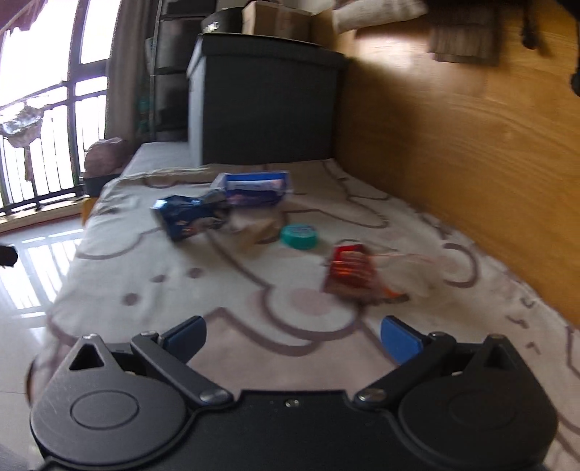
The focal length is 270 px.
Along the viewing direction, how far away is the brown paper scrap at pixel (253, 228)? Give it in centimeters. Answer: About 38.0 centimeters.
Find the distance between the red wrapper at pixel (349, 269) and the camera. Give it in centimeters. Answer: About 28.5 centimeters.
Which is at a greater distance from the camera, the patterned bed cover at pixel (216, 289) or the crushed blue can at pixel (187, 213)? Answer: The crushed blue can.
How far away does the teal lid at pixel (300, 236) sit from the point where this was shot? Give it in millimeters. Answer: About 366 millimeters.
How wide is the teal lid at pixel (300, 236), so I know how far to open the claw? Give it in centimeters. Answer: About 5.3 centimeters.
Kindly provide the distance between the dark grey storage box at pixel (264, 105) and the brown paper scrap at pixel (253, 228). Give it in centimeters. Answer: About 37.3 centimeters.
